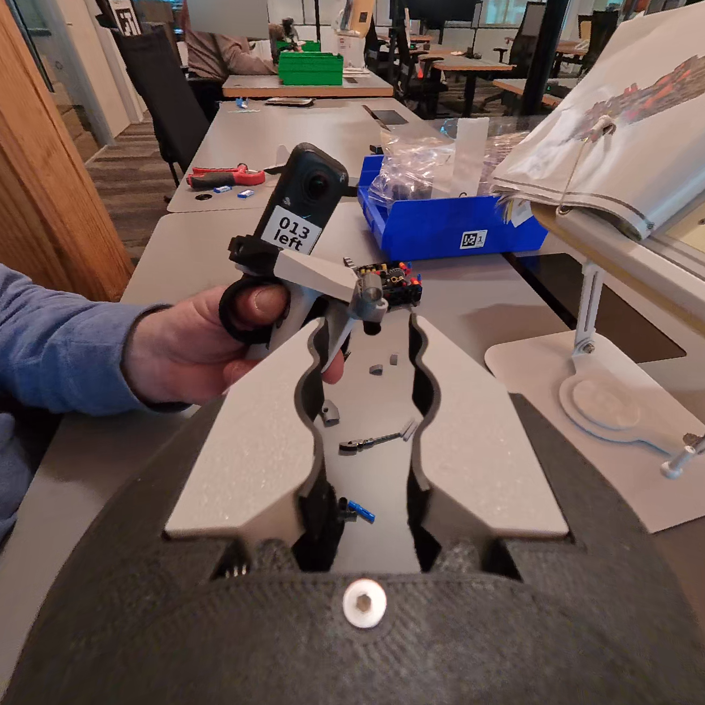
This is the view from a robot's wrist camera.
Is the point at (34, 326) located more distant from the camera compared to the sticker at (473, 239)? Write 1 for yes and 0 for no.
0
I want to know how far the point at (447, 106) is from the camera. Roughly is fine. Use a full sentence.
The camera is separated from the point at (447, 106) by 4.35 metres.
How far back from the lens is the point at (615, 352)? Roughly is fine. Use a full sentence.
In camera coordinates, the point at (615, 352) has a depth of 0.42 metres.
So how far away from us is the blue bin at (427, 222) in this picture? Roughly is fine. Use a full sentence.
The blue bin at (427, 222) is at a depth of 0.53 metres.
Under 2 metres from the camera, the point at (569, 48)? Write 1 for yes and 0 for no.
0
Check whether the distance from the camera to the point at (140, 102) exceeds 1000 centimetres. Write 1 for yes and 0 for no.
0
